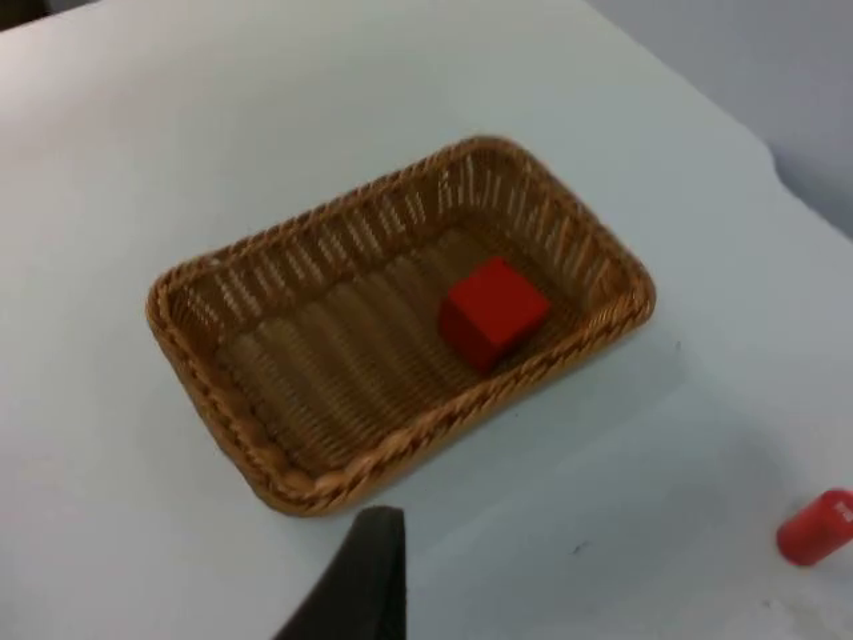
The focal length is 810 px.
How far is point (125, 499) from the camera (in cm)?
49.7
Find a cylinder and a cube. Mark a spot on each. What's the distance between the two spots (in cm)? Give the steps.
Cylinder: at (816, 527), depth ~ 46.7 cm
Cube: at (493, 311), depth ~ 51.3 cm
Gap across the image ~ 21.9 cm
Depth gap = 51.3 - 46.7 = 4.6 cm
Total distance = sqrt(gap across the image**2 + depth gap**2) = sqrt(21.9**2 + 4.6**2) = 22.4 cm
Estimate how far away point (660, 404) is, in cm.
56.1
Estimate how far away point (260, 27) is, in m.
0.75
